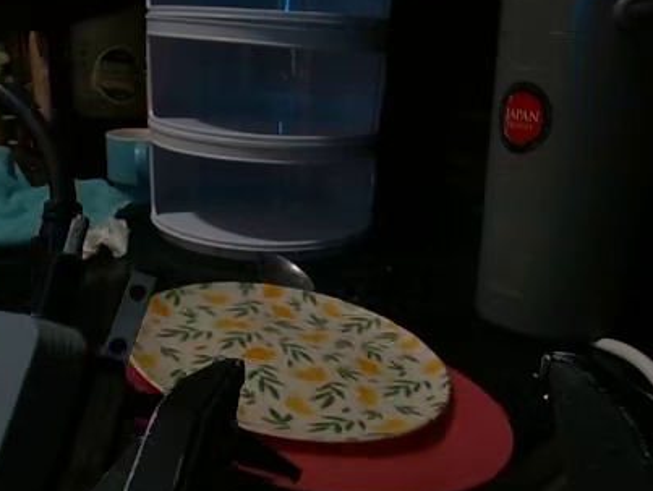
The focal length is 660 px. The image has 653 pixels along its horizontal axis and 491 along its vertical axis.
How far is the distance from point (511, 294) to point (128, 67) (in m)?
0.47

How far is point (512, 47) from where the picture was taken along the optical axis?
447mm

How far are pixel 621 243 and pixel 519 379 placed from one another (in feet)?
0.40

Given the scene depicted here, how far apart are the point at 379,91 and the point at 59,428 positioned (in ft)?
1.64

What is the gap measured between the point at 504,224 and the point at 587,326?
0.312 feet

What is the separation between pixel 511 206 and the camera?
1.524 ft

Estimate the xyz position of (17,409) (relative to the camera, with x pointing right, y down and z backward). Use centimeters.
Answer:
(-7.7, 4.1, -16.3)

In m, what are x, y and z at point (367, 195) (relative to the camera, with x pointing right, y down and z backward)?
(0.041, -0.049, -0.653)

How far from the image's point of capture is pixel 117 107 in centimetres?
72.7

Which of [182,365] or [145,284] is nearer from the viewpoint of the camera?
[145,284]

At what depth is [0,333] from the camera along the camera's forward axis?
0.562 feet

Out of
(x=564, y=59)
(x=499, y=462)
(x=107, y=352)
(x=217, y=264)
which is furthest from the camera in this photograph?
(x=217, y=264)

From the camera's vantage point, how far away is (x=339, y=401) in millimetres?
339

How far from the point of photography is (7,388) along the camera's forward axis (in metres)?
0.17

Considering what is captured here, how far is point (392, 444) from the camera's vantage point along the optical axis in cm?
31.1

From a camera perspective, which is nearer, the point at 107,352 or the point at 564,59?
the point at 107,352

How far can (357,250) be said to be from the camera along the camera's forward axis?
0.64 metres

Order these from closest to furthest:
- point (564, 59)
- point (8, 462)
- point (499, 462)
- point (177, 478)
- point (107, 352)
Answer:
point (177, 478), point (8, 462), point (107, 352), point (499, 462), point (564, 59)

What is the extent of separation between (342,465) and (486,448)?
79 mm

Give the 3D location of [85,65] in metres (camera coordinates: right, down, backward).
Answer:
(-0.254, -0.189, -0.709)

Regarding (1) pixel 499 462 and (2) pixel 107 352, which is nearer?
(2) pixel 107 352

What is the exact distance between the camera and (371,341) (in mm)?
410

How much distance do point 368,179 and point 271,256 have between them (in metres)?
0.13
